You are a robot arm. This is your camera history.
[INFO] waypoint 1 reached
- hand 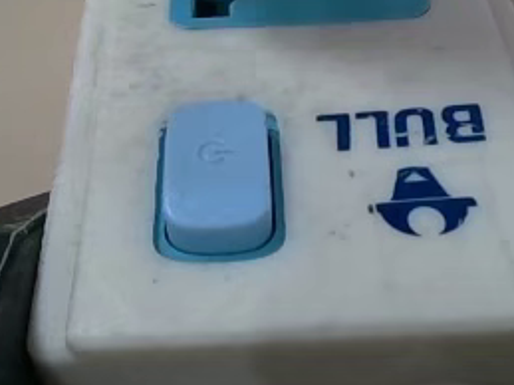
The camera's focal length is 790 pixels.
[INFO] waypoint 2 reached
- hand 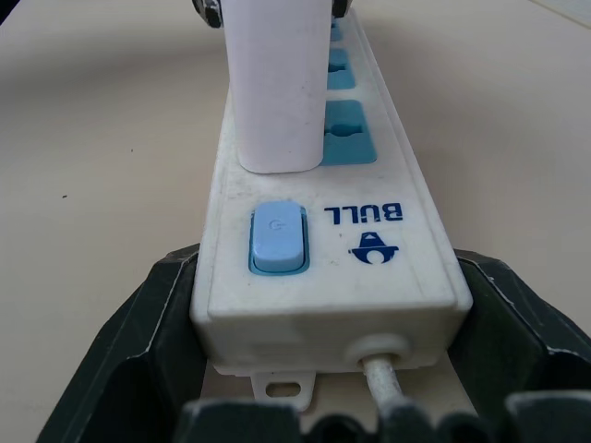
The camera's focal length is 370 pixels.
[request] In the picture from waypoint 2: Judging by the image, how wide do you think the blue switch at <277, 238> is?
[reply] Around 0.5 inches.
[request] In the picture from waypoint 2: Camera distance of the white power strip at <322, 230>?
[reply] Around 3.2 inches.
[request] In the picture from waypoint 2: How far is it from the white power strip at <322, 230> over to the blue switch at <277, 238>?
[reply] Around 0.4 inches.
